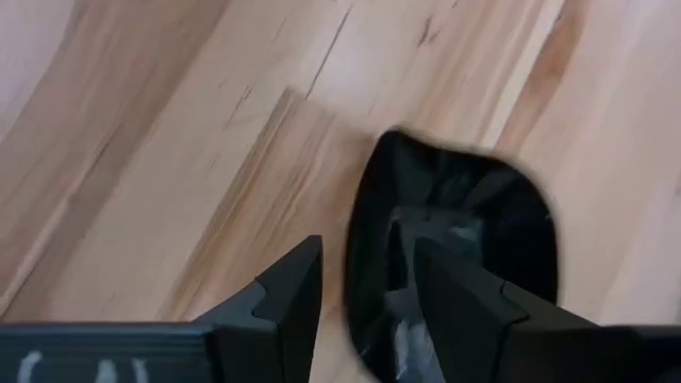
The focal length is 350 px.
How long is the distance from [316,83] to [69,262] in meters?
0.104

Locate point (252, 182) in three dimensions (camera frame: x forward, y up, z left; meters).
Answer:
(0.126, 0.005, 0.033)

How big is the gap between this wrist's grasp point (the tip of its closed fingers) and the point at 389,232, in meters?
0.025

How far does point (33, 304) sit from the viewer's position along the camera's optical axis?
0.355 ft

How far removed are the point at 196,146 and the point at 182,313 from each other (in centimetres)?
5.9

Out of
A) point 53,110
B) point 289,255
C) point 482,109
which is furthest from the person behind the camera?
point 482,109

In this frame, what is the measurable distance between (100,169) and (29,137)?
0.072 ft

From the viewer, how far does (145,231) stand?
0.382 feet

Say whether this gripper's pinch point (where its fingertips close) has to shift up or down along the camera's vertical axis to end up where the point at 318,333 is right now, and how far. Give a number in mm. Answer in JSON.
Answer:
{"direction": "down", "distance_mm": 34}

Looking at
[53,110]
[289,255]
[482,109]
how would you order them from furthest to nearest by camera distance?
1. [482,109]
2. [53,110]
3. [289,255]

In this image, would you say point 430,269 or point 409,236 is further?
point 409,236

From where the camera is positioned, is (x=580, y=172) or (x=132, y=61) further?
(x=580, y=172)

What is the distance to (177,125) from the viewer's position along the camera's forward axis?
0.390ft

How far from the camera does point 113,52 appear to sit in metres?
0.113

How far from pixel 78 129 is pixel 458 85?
0.143 metres

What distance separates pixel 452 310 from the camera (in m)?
0.079

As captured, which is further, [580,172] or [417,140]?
[580,172]

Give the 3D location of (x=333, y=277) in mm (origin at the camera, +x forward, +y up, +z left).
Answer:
(133, -32, 4)

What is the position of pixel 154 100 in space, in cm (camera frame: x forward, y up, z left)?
(11.7, 3.2, 6.4)

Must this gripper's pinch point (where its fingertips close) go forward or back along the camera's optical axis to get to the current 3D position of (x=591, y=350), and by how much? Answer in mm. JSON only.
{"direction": "back", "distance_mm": 67}

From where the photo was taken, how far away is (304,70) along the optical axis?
13.0 centimetres

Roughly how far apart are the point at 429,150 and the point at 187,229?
96 mm

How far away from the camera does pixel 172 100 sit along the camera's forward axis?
0.118 metres

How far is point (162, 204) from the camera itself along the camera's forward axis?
4.64 inches

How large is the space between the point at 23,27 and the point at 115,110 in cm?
3.5

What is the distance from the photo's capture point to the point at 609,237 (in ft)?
0.558

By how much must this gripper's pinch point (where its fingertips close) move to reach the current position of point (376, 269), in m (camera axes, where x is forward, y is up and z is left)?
(0.022, -0.009, -0.003)
